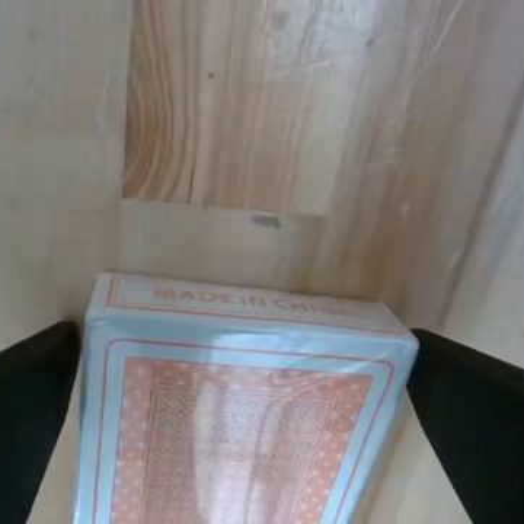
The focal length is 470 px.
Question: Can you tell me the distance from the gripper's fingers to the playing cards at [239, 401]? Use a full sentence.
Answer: Measured at the fingertips, my distance to the playing cards at [239, 401] is 0.5 inches.

